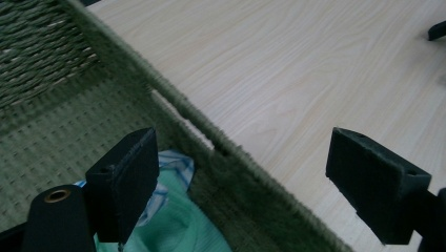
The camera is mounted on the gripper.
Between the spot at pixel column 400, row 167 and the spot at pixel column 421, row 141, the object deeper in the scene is the spot at pixel column 421, row 141.
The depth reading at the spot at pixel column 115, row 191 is 65 mm.
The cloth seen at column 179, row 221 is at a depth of 205 mm.
